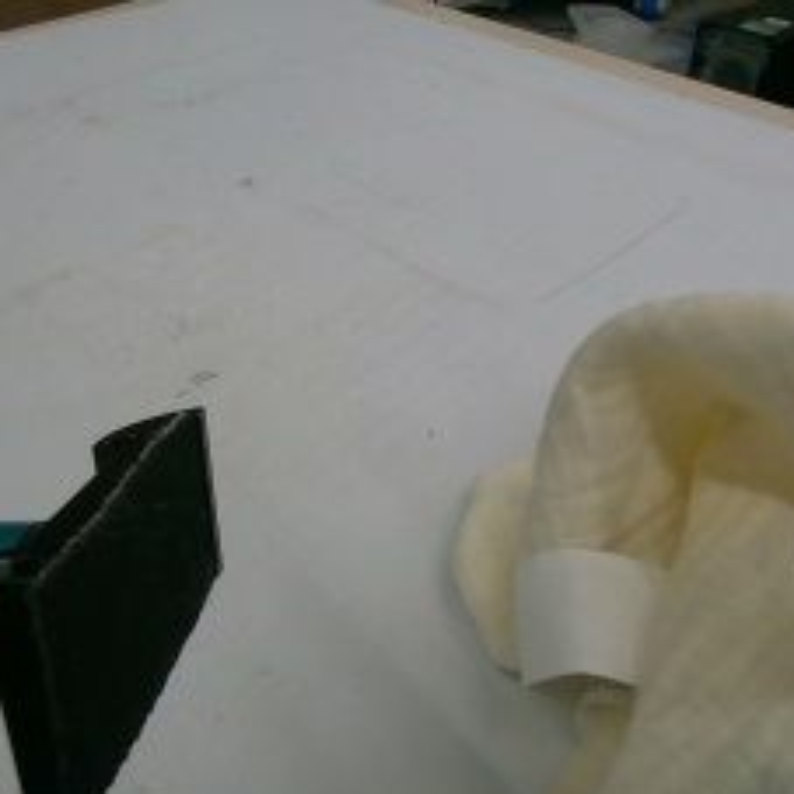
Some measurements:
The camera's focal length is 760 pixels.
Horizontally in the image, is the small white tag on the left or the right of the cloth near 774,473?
left

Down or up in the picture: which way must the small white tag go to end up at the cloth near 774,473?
up

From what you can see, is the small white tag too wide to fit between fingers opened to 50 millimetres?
nope

